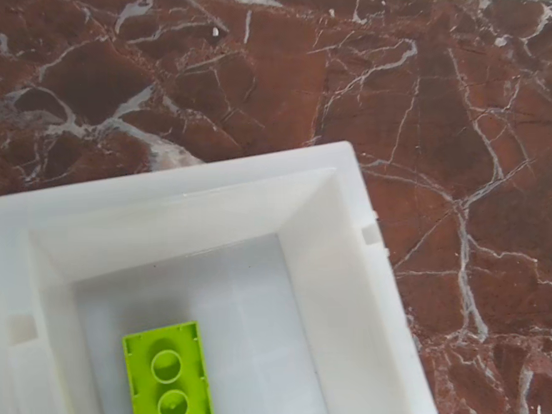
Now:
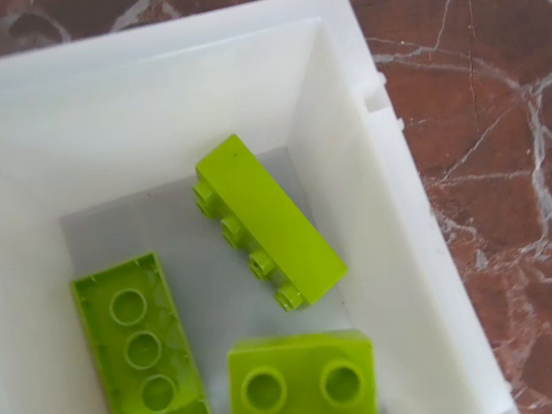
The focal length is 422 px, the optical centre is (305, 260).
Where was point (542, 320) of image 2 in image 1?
[460, 396]
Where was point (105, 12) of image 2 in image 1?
[110, 97]
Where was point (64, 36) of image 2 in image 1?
[69, 115]
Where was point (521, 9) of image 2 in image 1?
[457, 136]
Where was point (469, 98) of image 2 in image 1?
[414, 206]
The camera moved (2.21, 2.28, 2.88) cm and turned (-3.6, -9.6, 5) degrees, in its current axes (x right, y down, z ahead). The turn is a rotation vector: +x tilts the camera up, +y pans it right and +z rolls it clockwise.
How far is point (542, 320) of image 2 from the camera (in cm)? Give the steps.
Same point in image 1: (460, 396)
Lens distortion: small, but non-square pixels can throw off triangulation
Depth ≈ 20.2 cm
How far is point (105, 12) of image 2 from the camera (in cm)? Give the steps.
Same point in image 1: (110, 97)
Lens distortion: small, but non-square pixels can throw off triangulation
Depth ≈ 19.1 cm
